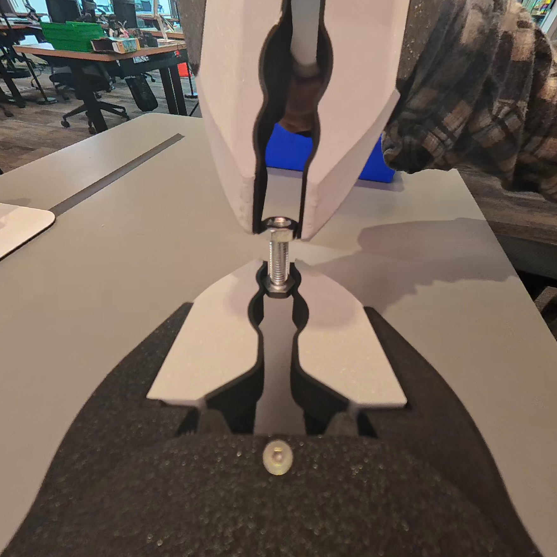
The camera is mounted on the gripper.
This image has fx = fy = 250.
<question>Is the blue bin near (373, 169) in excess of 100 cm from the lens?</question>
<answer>No.</answer>
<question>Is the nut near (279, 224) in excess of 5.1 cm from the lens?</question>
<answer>Yes.</answer>
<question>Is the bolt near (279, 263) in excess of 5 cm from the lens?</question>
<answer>Yes.</answer>
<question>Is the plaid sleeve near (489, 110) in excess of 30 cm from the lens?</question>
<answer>No.</answer>
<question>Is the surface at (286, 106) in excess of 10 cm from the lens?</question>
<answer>Yes.</answer>
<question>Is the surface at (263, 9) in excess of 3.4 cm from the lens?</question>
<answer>Yes.</answer>
